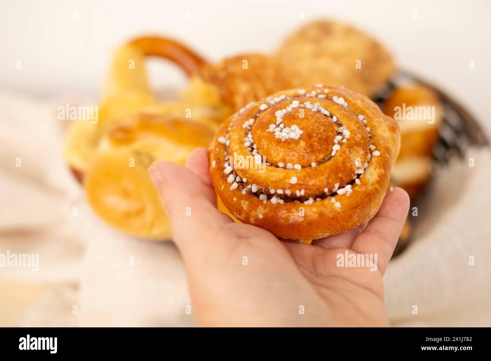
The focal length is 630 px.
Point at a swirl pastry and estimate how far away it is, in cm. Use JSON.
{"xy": [305, 162], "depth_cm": 33.0}
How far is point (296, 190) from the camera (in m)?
0.328
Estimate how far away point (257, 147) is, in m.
0.341
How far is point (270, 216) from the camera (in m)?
0.331
